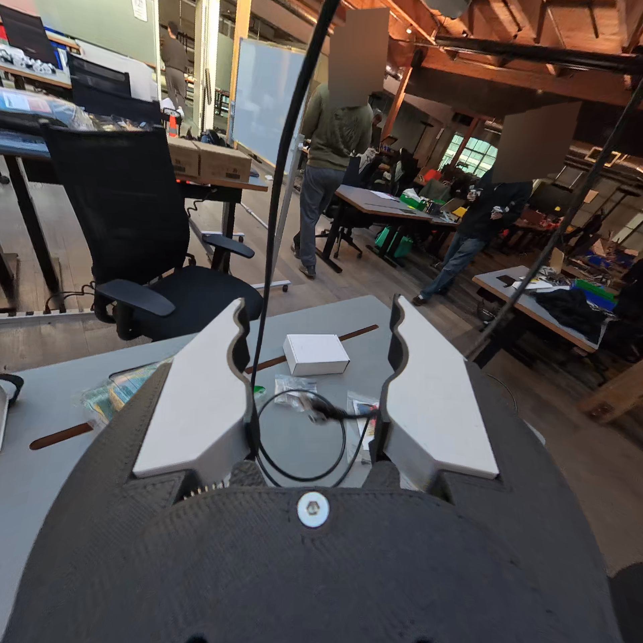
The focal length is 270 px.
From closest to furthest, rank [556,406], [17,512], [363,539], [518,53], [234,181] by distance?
1. [363,539]
2. [17,512]
3. [234,181]
4. [556,406]
5. [518,53]

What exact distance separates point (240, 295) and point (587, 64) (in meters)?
6.266

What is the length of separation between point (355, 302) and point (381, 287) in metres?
2.020

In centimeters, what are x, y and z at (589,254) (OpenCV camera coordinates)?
(473.1, -119.1, 476.0)

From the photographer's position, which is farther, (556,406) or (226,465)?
(556,406)

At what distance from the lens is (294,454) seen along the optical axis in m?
0.547

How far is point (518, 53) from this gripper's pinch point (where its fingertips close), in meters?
6.945

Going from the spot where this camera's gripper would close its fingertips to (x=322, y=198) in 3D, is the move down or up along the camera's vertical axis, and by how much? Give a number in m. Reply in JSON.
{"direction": "up", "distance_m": 1.080}

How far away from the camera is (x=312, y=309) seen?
956 millimetres

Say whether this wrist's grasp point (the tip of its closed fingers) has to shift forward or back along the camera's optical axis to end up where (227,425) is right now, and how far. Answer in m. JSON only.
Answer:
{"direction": "back", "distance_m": 0.083}

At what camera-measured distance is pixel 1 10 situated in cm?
294.0

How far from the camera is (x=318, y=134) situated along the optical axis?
6.737ft

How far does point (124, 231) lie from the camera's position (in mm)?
946

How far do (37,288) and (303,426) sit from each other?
1.962 m

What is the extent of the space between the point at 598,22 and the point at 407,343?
6.986 meters

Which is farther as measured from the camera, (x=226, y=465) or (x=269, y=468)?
(x=269, y=468)

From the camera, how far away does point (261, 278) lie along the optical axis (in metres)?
2.404

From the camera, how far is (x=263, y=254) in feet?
9.031

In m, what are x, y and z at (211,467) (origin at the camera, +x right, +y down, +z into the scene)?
(-0.026, 0.035, 0.065)

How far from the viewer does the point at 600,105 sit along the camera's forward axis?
185.37 inches

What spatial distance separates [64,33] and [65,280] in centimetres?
622.0

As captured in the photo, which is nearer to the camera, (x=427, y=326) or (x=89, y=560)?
(x=89, y=560)

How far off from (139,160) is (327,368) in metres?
0.976

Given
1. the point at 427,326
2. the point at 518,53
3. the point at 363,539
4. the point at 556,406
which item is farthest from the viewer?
the point at 518,53

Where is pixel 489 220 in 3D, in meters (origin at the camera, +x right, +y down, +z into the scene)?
(1.553, -0.934, 2.494)

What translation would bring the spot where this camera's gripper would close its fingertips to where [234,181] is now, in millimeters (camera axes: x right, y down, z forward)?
(-490, -776, 1371)

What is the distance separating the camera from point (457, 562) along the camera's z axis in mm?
44
